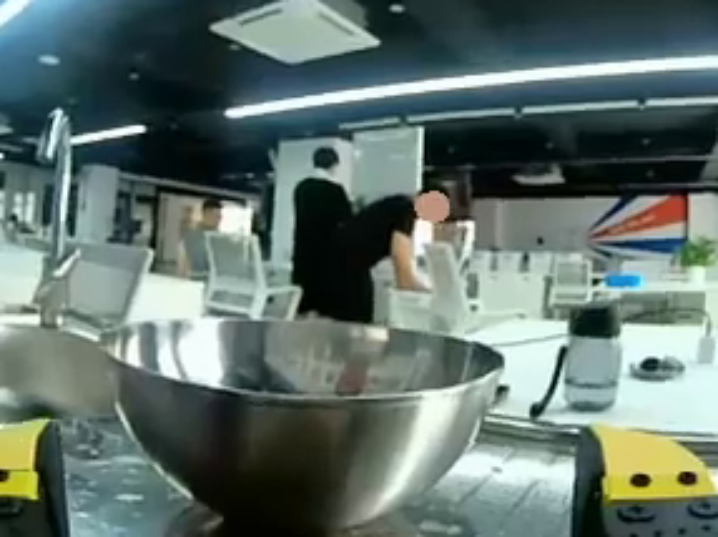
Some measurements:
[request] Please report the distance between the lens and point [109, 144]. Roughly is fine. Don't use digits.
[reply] Five hundred thirty-eight centimetres
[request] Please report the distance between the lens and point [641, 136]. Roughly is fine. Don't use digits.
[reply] Four hundred sixty-seven centimetres
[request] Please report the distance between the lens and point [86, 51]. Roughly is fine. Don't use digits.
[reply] Three hundred eighty-one centimetres
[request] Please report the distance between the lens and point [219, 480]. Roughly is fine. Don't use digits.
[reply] Nineteen centimetres
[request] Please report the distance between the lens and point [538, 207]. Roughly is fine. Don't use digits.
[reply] Five hundred seventeen centimetres
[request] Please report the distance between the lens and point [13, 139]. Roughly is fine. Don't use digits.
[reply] Four hundred eighty-five centimetres
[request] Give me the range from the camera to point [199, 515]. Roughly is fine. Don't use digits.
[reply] Twenty-five centimetres
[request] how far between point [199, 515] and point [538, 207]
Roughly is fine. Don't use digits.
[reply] Five hundred thirty-three centimetres
